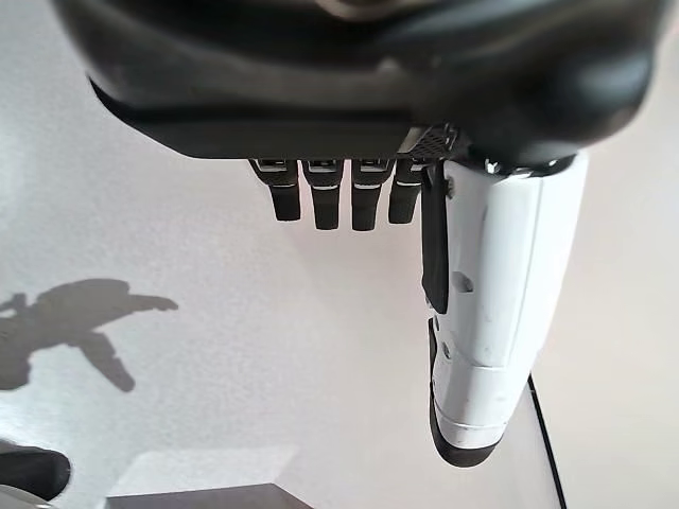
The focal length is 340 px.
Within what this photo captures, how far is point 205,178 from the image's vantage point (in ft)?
2.456

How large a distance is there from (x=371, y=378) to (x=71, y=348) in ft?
2.120

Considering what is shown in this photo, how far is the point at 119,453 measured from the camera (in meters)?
0.491

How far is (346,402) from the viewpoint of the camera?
2.685ft

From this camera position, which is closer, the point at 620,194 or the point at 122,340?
the point at 122,340

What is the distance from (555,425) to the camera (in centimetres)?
136.8

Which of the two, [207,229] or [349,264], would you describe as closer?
[207,229]

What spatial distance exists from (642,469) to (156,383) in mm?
1536

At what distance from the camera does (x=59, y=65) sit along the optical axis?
0.610 meters

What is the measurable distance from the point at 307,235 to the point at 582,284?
116.9 centimetres

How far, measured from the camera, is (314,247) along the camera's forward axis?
0.931 meters

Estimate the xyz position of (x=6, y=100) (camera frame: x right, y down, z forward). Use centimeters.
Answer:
(-53.7, -23.5, 53.3)

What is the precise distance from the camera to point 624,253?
1334 millimetres

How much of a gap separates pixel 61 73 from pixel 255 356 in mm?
624

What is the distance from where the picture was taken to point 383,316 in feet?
3.391

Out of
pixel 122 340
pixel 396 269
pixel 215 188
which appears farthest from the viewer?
pixel 396 269

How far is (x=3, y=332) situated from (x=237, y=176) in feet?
1.648

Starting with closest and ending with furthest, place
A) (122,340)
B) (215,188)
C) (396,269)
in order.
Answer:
(122,340) → (215,188) → (396,269)

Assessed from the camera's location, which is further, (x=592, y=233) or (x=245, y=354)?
(x=592, y=233)

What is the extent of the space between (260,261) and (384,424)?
0.517 m

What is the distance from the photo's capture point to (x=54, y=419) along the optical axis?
454 millimetres

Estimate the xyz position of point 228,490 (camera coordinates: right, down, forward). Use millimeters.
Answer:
(-203, 400, 575)

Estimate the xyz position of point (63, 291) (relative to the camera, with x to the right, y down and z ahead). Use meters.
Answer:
(-0.422, 0.060, 0.506)
